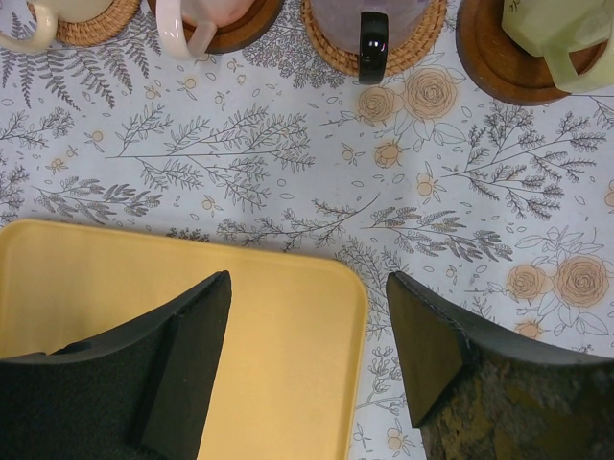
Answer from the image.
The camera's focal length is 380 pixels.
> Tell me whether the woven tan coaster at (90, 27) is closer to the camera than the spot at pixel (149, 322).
no
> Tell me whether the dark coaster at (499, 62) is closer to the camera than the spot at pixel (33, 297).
yes
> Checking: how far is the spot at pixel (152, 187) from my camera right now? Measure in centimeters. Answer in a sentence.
The spot at pixel (152, 187) has a depth from the camera of 30.1 centimeters.
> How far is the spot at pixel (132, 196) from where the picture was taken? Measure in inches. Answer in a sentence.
The distance between the lens and the spot at pixel (132, 196) is 11.9 inches.
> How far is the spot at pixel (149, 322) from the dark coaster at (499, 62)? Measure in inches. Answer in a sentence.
The spot at pixel (149, 322) and the dark coaster at (499, 62) are 11.3 inches apart.
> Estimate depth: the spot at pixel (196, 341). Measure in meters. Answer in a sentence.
From the lens, the spot at pixel (196, 341) is about 0.107 meters away.
